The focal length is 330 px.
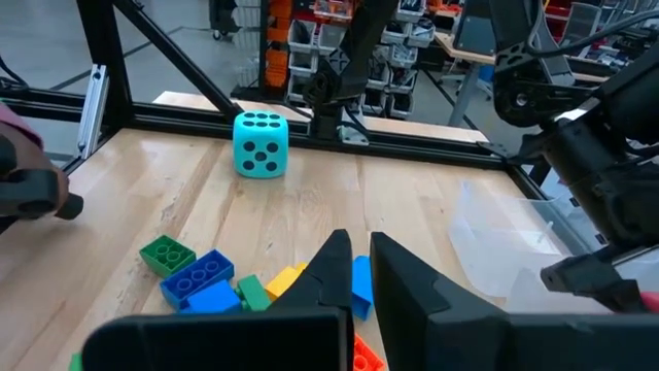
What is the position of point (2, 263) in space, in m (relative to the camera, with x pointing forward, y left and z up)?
(0.333, 0.332, -0.076)

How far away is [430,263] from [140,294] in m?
0.328

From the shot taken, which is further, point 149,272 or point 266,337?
point 149,272

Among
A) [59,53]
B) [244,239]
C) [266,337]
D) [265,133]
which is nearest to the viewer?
[266,337]

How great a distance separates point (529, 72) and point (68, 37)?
14.061 ft

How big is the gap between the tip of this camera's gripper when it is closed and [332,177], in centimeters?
44.0

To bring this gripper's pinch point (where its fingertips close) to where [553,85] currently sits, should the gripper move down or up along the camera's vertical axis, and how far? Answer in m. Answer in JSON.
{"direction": "up", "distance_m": 0.115}

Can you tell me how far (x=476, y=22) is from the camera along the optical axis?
76.69 inches

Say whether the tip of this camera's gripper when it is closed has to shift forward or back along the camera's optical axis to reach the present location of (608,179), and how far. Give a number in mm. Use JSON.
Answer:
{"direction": "forward", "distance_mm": 177}

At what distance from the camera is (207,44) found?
372.7 centimetres

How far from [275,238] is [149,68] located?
3167mm

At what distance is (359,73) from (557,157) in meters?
0.314

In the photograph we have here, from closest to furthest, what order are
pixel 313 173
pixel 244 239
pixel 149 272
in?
pixel 149 272
pixel 244 239
pixel 313 173

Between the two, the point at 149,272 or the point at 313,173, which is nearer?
the point at 149,272

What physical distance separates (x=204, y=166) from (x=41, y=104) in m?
0.333

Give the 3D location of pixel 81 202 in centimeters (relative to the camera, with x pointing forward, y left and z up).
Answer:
(38.8, 29.4, -1.8)

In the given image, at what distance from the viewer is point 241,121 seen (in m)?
0.490

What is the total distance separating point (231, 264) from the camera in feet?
1.120

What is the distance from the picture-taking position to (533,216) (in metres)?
0.514

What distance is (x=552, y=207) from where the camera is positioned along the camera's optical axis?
1.594 feet

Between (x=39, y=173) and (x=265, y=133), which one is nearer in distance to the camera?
(x=39, y=173)

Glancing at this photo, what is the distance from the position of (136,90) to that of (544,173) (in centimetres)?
279.6

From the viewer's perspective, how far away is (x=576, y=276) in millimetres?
278

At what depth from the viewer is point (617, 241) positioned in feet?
0.922

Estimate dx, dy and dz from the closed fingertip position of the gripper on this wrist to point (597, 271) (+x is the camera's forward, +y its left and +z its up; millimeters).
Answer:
(167, -213, -52)

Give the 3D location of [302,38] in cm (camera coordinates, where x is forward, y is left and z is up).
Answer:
(206.3, 18.1, 92.5)

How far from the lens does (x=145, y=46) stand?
3.363 metres
